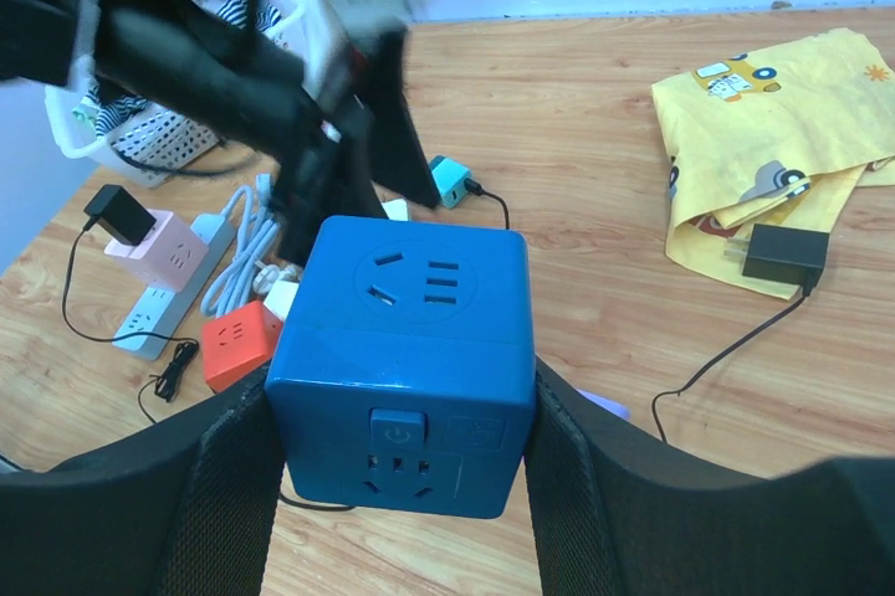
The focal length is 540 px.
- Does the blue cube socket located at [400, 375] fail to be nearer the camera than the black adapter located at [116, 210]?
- no
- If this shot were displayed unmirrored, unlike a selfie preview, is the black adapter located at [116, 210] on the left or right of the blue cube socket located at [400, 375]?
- left
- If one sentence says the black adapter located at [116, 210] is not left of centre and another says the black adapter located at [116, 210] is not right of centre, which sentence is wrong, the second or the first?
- the first
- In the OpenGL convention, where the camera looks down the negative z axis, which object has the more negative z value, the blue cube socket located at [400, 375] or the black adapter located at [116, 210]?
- the black adapter
